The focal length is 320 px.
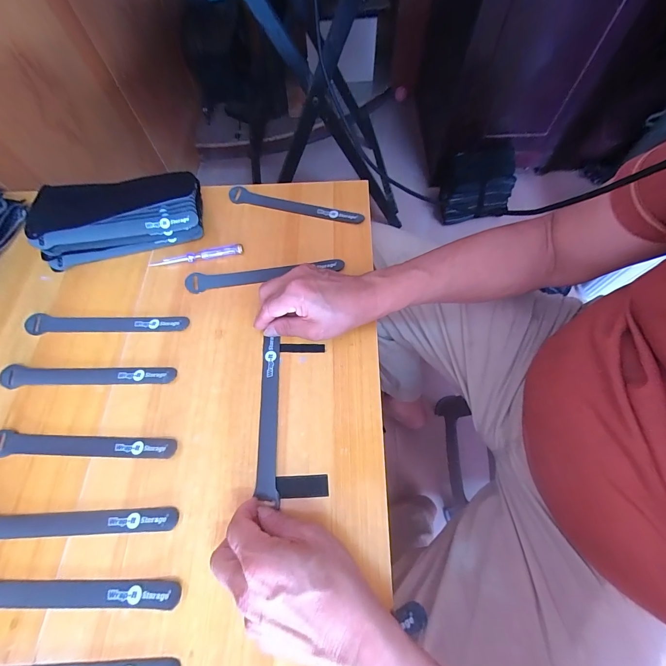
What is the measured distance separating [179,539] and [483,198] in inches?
45.65

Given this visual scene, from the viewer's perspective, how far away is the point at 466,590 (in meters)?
0.317

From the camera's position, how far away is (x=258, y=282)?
40.2 cm

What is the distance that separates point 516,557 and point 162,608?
0.342 m

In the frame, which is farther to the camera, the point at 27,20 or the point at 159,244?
the point at 27,20

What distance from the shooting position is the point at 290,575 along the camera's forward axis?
0.218 meters

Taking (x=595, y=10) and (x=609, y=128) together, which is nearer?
(x=595, y=10)

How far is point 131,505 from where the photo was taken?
30.7 cm

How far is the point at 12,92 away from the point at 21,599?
72.0 centimetres

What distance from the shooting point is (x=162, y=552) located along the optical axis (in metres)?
0.287

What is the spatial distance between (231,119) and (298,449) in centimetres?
130.5

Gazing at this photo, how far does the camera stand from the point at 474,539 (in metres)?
0.360

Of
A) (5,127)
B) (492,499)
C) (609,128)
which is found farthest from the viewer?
(609,128)

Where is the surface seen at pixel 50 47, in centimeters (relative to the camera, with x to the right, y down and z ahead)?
(-50.1, -50.5, 56.1)

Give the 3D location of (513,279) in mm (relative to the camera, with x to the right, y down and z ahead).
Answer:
(208, -61, 365)

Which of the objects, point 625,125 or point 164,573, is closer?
point 164,573

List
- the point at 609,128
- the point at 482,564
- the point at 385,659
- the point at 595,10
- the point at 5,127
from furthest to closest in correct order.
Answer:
the point at 609,128 > the point at 595,10 > the point at 5,127 > the point at 482,564 > the point at 385,659

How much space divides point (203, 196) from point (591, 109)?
1.208 metres

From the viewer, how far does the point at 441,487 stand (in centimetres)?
75.1

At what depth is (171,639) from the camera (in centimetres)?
26.4

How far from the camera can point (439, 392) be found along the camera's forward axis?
2.836 ft

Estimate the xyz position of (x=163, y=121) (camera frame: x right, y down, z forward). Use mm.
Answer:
(-544, -678, 1016)

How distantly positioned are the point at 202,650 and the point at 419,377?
1.608 feet
